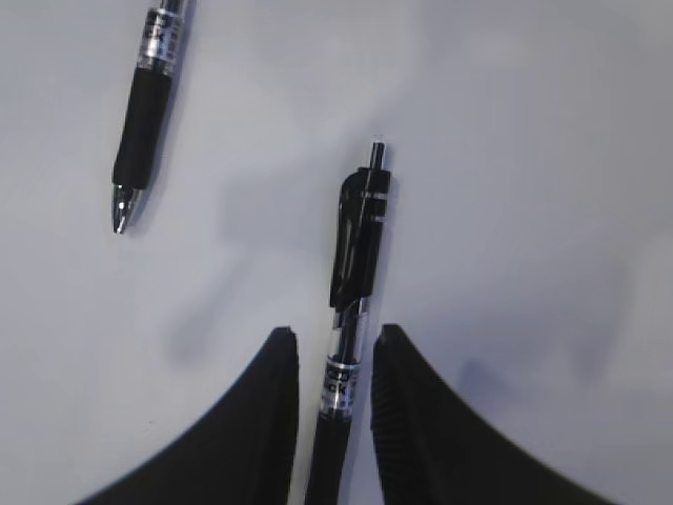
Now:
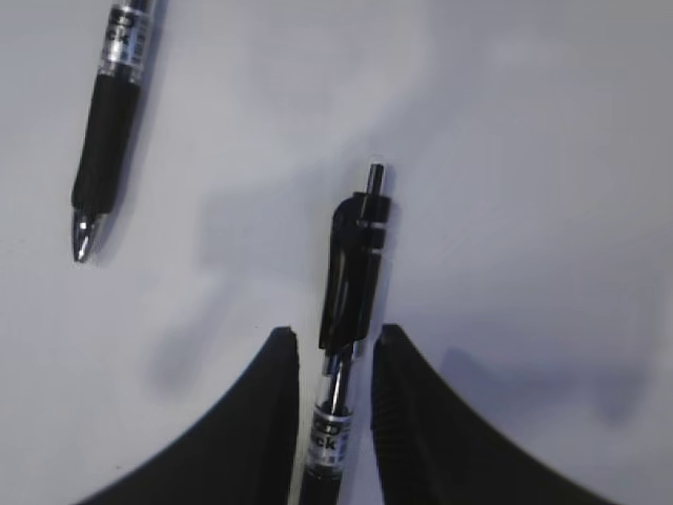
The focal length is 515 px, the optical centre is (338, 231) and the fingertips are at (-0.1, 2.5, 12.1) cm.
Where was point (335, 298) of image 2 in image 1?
[343, 262]
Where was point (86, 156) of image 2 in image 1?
[126, 139]
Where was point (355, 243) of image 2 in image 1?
[360, 212]
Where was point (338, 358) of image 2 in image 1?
[346, 312]
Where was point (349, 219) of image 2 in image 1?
[355, 191]
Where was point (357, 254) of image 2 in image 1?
[361, 221]
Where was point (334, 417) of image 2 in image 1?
[345, 365]
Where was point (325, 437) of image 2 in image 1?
[337, 383]
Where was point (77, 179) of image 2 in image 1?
[117, 159]
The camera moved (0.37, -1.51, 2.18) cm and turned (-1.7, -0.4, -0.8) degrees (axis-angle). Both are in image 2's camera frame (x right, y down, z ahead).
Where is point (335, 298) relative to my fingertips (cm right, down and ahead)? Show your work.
In image 1: (343, 262)
Lens distortion: small
Without the rotation = (343, 262) rotated by (1.7, 0.4, 0.8) degrees = (346, 247)
Disparity in y = 247 − 298 = -51 px
Pixels from centre = 247 − 231 = 16 px
Depth = (focal length × move down − pixels from centre × move ahead) ÷ disparity = (515 × (-1.51) − 16 × 2.18) ÷ (-51) = (-777.65 − 34.88) ÷ (-51) = -812.53 ÷ (-51) = 15.9 cm
Right of the camera = (x − centre x) × depth ÷ focal length = (335 − 338) × 15.9 ÷ 515 = -0.1 cm
Down from the camera = (y − centre y) × depth ÷ focal length = (298 − 231) × 15.9 ÷ 515 = 2.1 cm
From the fingertips = (right, down, depth) − fingertips = (-0.1, 2.1, 15.9) − (-0.1, 2.5, 12.1) = (0.0, -0.4, 3.8) cm
Between the fingers? no
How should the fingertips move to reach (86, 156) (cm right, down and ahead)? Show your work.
In image 1: (126, 139)
Lens distortion: small
Without the rotation = (126, 139) rotated by (1.7, 0.4, 0.8) degrees = (130, 120)
Disparity in x = 130 − 86 = 44 px
Pixels from centre = 130 − 338 = -208 px
Depth = (focal length × move right − pixels from centre × move ahead) ÷ disparity = (515 × 0.37 − (-208) × 2.18) ÷ 44 = (190.55 − (-453.44)) ÷ 44 = 643.99 ÷ 44 = 14.6 cm
Right of the camera = (x − centre x) × depth ÷ focal length = (86 − 338) × 14.6 ÷ 515 = -7.1 cm
Down from the camera = (y − centre y) × depth ÷ focal length = (156 − 231) × 14.6 ÷ 515 = -2.1 cm
From the fingertips = (right, down, depth) − fingertips = (-7.1, -2.1, 14.6) − (-0.1, 2.5, 12.1) = (-7.0, -4.6, 2.5) cm
Between the fingers? no
